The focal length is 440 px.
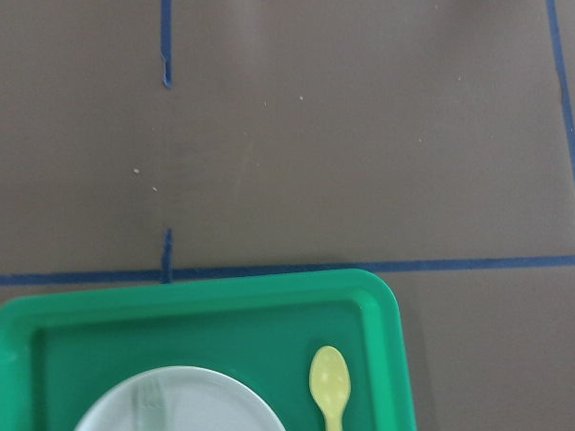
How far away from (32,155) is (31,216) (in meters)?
0.06

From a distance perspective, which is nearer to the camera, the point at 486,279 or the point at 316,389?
the point at 316,389

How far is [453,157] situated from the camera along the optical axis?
1.383ft

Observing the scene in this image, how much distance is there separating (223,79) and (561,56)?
1.122 feet

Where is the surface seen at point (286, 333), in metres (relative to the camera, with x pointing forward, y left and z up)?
(0.378, 0.001, -0.101)

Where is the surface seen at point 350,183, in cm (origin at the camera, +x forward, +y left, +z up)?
(41.0, -5.8, 3.0)

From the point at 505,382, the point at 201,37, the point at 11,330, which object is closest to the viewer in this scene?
the point at 11,330

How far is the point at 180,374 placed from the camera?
1.162 ft

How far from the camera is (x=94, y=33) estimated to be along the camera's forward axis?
417 mm

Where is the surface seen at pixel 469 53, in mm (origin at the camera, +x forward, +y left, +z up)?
(442, -181, 161)

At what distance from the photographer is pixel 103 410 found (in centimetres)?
34.3

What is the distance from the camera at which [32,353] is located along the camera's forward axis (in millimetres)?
357

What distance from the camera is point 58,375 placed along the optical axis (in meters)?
0.36

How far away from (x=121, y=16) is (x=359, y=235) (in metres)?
0.30

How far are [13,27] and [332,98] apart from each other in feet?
1.00

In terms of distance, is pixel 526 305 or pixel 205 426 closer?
pixel 205 426

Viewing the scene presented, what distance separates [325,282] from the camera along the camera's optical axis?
0.36m

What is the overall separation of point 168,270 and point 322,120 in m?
0.20

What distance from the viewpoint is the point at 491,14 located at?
0.45 metres

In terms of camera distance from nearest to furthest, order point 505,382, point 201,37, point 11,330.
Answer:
point 11,330 → point 505,382 → point 201,37

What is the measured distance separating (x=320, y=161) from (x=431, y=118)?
0.382 feet

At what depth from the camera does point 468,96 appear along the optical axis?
0.43m

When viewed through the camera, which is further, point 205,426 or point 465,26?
point 465,26
